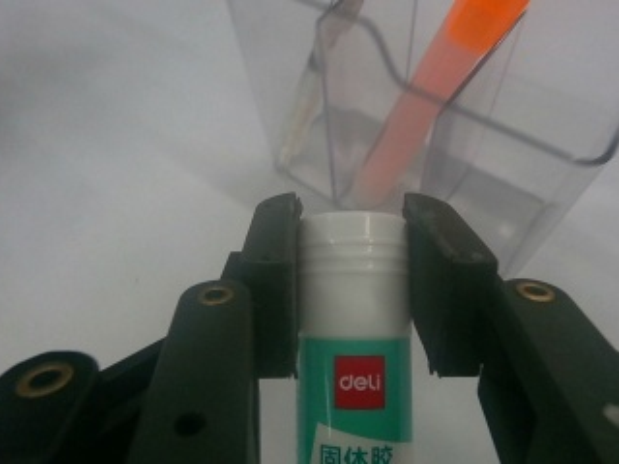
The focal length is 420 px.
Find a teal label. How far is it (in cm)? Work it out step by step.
Pixel: (353, 372)
Edge pixels: (298, 401), (409, 401)
Apparent size = 409 - 298 = 111 px
Real size ≈ 2.3 cm
Distance = focal length * real size / apparent size = 420 * 2.3 / 111 = 8.7 cm
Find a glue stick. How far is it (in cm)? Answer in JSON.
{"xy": [353, 306], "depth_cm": 8.8}
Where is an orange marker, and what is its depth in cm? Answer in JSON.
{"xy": [478, 22], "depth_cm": 12.5}
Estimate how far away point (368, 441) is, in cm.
8.3
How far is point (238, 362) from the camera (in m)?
0.057
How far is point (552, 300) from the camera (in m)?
0.070
